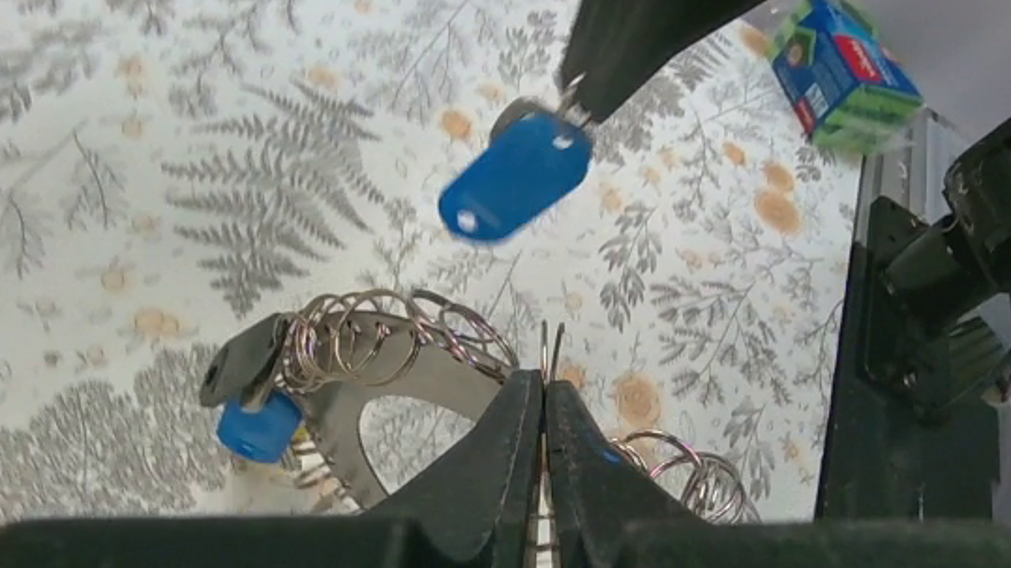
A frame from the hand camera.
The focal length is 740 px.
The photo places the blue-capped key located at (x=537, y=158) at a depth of seventeen centimetres.
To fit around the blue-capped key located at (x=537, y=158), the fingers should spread two centimetres.
